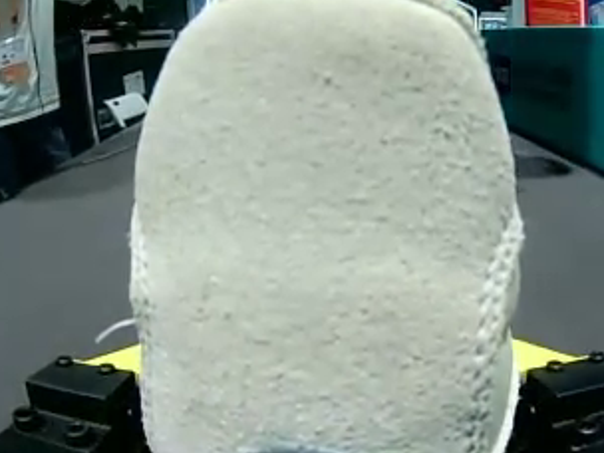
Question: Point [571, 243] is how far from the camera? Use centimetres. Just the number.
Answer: 22.0

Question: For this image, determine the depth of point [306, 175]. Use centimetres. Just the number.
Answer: 4.9

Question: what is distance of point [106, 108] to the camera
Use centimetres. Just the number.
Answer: 191.4

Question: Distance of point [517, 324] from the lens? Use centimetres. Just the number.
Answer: 16.5

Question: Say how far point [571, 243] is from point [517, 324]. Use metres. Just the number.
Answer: 0.095

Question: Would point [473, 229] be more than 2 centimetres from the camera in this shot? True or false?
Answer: True.

